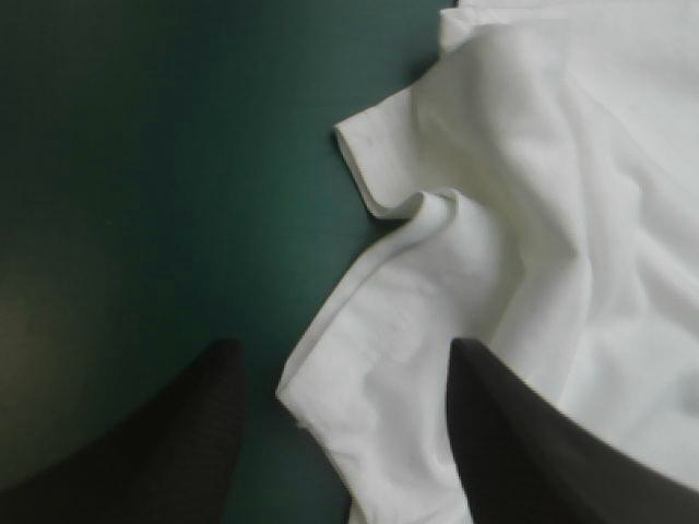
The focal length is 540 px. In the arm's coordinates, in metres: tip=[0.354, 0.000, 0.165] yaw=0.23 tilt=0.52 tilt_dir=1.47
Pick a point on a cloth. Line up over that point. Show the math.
Cloth: at (537, 158)
Spot straight below the gripper: (310, 347)
Gap right in the picture ≈ 0.073 m
Gap up in the picture ≈ 0.062 m
Picture right, in the arm's axes = (cos(yaw), sin(yaw)) = (cos(0.23), sin(0.23)) = (0.974, 0.228)
Picture up, in the arm's axes = (-sin(yaw), cos(yaw)) = (-0.228, 0.974)
Move = gap right · picture right + gap up · picture up = 0.073 · (0.974, 0.228) + 0.062 · (-0.228, 0.974) = (0.057, 0.077) m
New position = tip + move = (0.354, 0.000) + (0.057, 0.077) = (0.411, 0.077) m
Distance to move = √(0.057² + 0.077²) = 0.096 m
Already lined up (within 0.02 m)? 0.096 ≥ 0.02, so no
